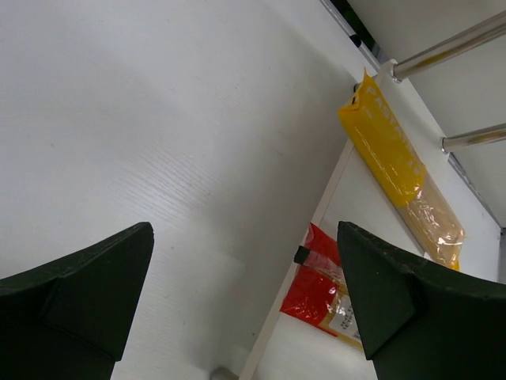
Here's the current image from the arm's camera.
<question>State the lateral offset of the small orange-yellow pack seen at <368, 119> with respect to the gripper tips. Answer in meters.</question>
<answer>Right 0.139 m</answer>
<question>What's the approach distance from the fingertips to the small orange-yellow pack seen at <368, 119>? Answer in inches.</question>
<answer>About 8.4 in</answer>
